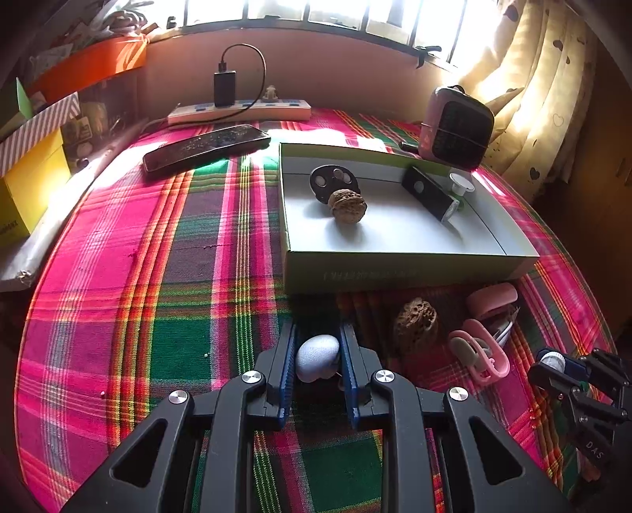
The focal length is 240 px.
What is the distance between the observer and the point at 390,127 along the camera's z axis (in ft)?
1.454

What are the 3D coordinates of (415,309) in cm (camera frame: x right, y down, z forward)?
(5.2, 2.2, 11.9)

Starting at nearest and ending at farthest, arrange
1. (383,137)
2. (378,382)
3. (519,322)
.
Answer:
(378,382), (519,322), (383,137)

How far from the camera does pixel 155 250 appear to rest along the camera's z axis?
5.98 inches

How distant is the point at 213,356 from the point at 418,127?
658 mm

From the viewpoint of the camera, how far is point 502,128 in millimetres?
469

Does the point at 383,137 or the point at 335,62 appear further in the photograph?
the point at 335,62

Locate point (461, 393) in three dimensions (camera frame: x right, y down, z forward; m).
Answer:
(0.049, 0.042, 0.063)

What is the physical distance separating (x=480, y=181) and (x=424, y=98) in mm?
346

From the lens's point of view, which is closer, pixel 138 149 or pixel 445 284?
pixel 445 284

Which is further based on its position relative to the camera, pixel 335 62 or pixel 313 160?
pixel 335 62

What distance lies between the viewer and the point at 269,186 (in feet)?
0.707

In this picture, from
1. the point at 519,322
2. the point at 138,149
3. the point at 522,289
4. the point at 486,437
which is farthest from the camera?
the point at 138,149

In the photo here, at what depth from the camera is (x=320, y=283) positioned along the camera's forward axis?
0.139 m

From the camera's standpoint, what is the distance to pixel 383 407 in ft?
0.219

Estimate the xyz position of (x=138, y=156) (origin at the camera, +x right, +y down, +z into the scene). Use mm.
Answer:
(-244, -154, 243)

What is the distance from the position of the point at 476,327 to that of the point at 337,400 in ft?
0.326

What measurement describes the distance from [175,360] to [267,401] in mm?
71

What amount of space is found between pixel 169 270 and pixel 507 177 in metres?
0.977

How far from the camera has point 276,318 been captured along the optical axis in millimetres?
135

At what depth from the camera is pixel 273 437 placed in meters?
0.094

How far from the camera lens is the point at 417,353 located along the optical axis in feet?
0.431

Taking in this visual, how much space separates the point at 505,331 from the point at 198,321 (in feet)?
0.662
